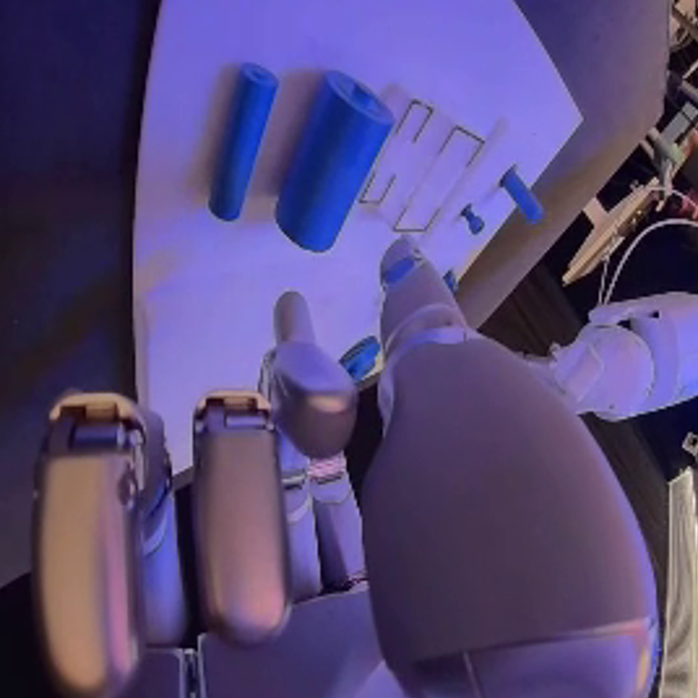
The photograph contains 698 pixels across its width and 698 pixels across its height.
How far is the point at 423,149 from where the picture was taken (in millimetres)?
181

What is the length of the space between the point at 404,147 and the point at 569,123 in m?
0.243

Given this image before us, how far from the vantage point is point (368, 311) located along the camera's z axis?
0.338m

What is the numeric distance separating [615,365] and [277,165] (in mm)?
375

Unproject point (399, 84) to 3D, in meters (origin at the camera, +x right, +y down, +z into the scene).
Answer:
(0.023, -0.106, 0.157)

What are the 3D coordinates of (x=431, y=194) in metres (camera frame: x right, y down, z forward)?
(0.051, -0.080, 0.214)

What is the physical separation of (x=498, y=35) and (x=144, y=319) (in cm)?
23.0

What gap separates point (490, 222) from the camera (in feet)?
1.171

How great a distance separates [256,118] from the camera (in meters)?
0.114

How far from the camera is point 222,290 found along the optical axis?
19.1 centimetres

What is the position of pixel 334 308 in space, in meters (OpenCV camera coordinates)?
(-0.012, -0.027, 0.292)

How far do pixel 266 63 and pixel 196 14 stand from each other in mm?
32

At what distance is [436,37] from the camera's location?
14.5 centimetres

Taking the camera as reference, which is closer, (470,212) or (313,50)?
(313,50)

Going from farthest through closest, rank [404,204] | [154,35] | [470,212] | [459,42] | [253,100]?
1. [470,212]
2. [404,204]
3. [459,42]
4. [253,100]
5. [154,35]

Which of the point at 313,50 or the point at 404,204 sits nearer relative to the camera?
the point at 313,50

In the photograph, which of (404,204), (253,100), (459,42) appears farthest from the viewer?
(404,204)

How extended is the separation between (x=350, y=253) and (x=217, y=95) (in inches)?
5.64

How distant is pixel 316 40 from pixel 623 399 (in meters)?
0.406

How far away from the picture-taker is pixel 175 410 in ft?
0.790

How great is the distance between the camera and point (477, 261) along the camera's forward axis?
458 millimetres

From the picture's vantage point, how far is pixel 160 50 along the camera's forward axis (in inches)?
3.52

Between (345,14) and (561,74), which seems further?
(561,74)
